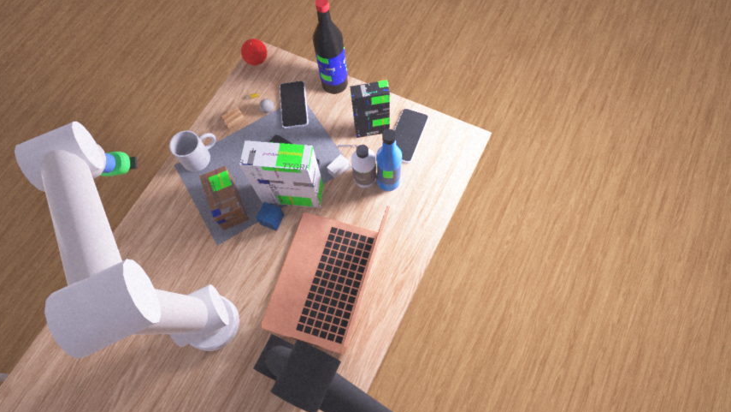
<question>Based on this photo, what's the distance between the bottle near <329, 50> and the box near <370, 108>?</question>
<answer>roughly 178 mm</answer>
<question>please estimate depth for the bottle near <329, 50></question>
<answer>roughly 1221 mm</answer>
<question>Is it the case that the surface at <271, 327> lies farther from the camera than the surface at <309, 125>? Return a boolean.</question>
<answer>false</answer>
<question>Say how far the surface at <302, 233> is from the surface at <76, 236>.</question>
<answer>roughly 575 mm</answer>
